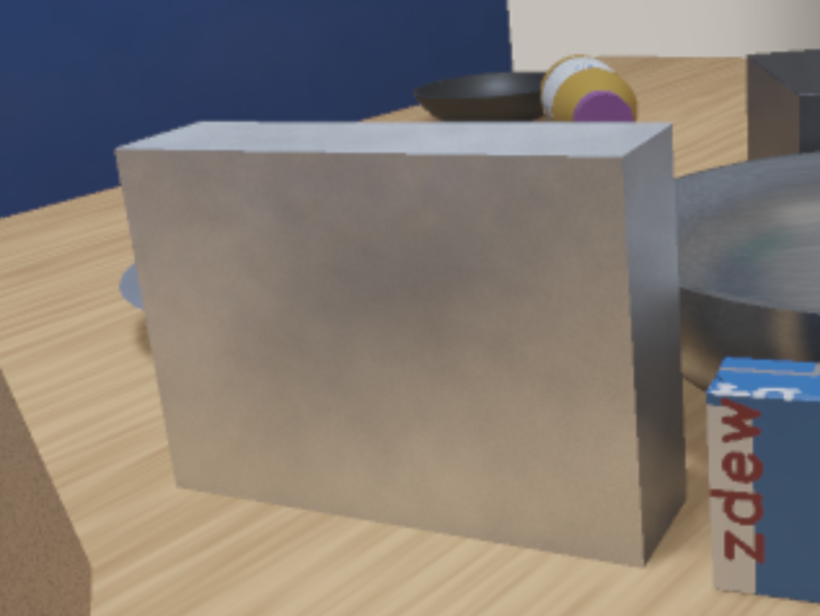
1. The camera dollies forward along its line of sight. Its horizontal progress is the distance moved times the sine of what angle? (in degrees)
71
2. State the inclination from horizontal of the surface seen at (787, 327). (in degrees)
89
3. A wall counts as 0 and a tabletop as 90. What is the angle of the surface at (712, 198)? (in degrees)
6
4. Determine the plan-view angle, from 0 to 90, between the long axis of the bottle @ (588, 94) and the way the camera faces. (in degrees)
2
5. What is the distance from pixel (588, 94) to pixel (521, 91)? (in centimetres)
18.5
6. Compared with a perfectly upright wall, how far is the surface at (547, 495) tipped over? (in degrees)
0
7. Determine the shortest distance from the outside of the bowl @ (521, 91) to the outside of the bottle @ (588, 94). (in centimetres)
1.1
